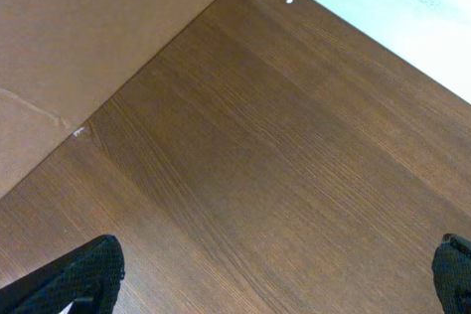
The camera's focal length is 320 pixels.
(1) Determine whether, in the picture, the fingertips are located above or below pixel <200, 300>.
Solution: above
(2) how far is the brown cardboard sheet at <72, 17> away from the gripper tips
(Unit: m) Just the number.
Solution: 0.433
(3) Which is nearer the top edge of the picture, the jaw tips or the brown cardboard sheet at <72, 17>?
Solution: the brown cardboard sheet at <72, 17>
